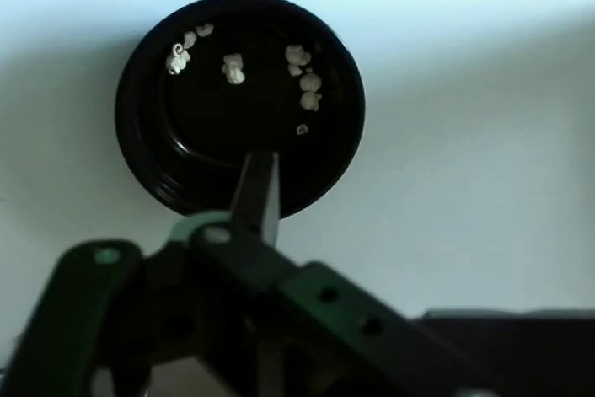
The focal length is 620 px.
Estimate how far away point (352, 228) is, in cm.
56.4
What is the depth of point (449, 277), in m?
0.60
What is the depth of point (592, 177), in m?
0.59
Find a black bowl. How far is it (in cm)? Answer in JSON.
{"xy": [196, 120], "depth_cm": 49.3}
